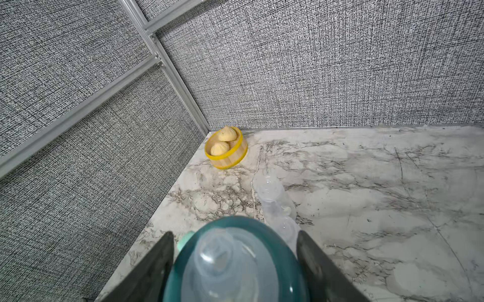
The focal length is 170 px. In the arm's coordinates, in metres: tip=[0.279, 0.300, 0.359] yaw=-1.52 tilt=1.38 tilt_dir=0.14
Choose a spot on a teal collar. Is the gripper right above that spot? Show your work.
Teal collar: at (183, 274)
Where the gripper would land: (236, 243)
Error right in the image ~ -0.017 m
Error up in the image ~ -0.017 m
Image right, in the arm's axes = (cos(yaw), sin(yaw)) = (cos(-1.52), sin(-1.52)) = (0.051, -0.999)
Image up, in the arm's axes = (-sin(yaw), cos(yaw)) = (0.999, 0.051)
Move = error right * image right + error up * image up = -0.017 * (0.051, -0.999) + (-0.017) * (0.999, 0.051) = (-0.018, 0.016) m
Goal = tip + move = (0.279, 0.300) + (-0.018, 0.016) = (0.261, 0.316) m
Distance to move = sqrt((-0.018)**2 + 0.016**2) = 0.024 m
Lined up (within 0.02 m)? 0.024 >= 0.02, so no
